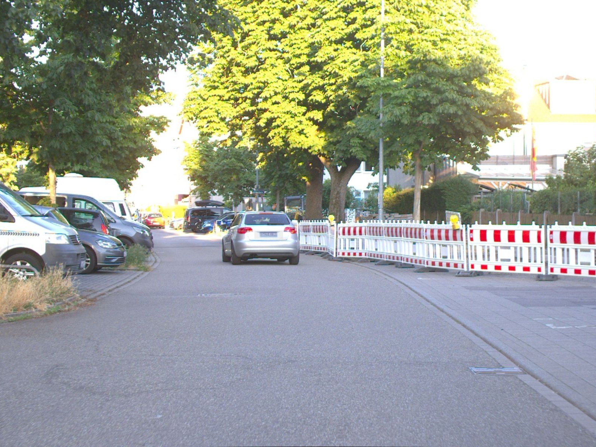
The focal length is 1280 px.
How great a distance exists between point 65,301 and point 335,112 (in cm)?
3413

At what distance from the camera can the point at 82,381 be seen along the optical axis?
10995mm

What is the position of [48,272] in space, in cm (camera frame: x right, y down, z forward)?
(-402, 78, 2056)

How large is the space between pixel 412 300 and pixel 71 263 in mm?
5799

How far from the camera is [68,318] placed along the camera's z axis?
18.0 metres

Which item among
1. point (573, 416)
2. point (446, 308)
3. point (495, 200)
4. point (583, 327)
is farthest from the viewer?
point (495, 200)

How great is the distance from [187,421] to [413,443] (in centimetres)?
161

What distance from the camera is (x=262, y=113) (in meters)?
57.8

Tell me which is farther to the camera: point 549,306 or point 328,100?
point 328,100

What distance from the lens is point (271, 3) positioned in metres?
54.8

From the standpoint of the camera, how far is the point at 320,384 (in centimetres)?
1080

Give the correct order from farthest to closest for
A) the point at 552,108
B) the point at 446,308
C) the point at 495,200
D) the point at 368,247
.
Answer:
the point at 552,108, the point at 495,200, the point at 368,247, the point at 446,308

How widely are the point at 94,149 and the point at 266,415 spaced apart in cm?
2205

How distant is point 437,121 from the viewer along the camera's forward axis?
35.4m

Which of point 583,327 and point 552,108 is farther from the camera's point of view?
point 552,108

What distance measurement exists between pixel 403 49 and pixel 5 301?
2371cm

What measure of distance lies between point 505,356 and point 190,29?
31.7ft

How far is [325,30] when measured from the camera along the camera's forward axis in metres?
51.4

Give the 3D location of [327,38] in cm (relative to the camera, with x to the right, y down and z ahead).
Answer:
(112, -697, 4850)

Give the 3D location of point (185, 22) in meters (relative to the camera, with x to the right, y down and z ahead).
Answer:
(-1.83, -3.25, 20.81)

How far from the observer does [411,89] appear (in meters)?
40.1

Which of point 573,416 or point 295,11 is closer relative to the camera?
point 573,416

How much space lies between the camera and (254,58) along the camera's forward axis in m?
52.6
